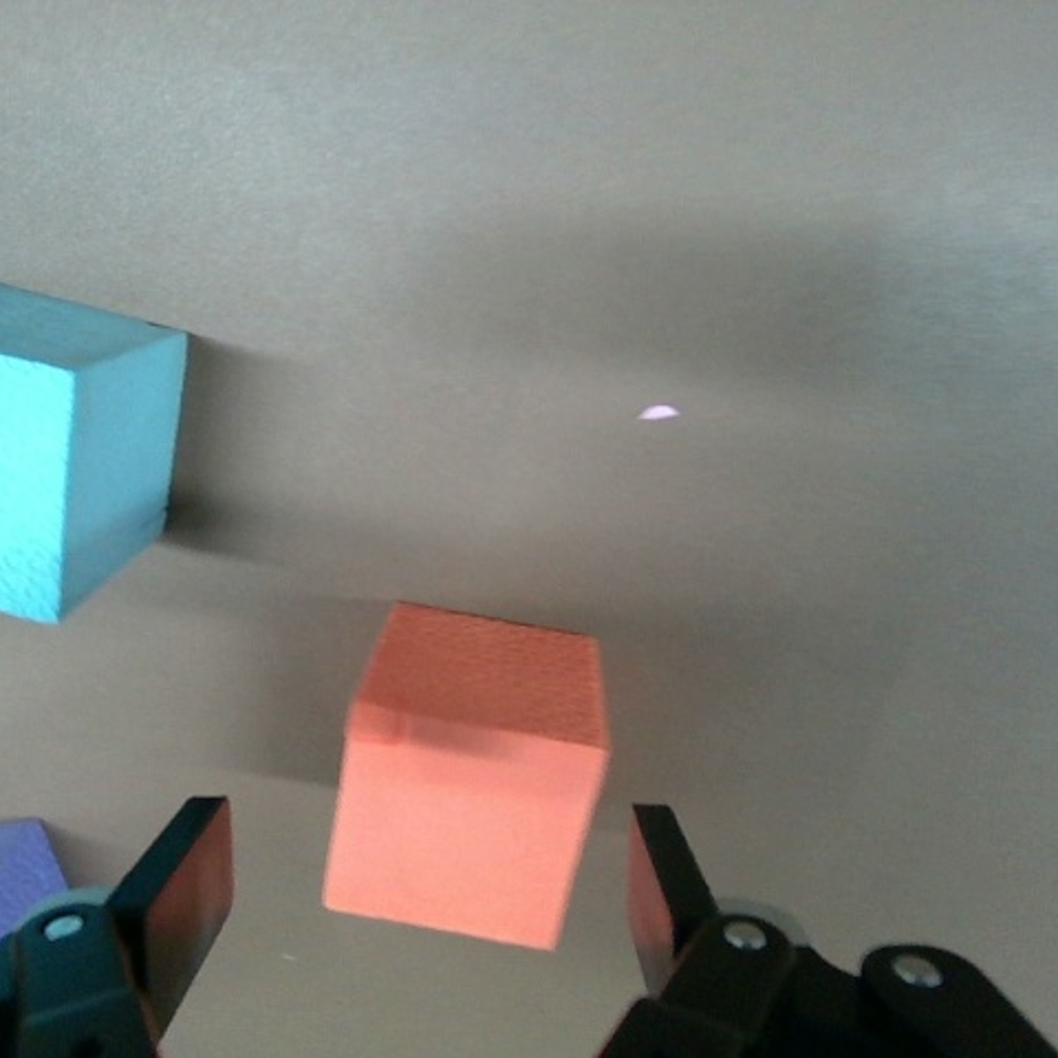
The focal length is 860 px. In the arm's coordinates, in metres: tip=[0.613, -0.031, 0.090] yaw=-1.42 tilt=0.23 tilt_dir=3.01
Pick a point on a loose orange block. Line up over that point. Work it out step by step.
Loose orange block: at (472, 772)
Spot straight below the gripper: (448, 758)
Error right in the image: about 0.005 m
Error up in the image: about -0.004 m
Image right, in the arm's axes = (cos(yaw), sin(yaw)) = (cos(-1.42), sin(-1.42)) = (0.150, -0.989)
Image up, in the arm's axes = (-sin(yaw), cos(yaw)) = (0.989, 0.150)
Move = error right * image right + error up * image up = 0.005 * (0.150, -0.989) + (-0.004) * (0.989, 0.150) = (-0.003, -0.006) m
Goal = tip + move = (0.613, -0.031) + (-0.003, -0.006) = (0.610, -0.037) m
Length of the move = sqrt((-0.003)^2 + (-0.006)^2) = 0.007 m
Lined up before moving (within 0.02 m)? 0.007 < 0.02, so yes
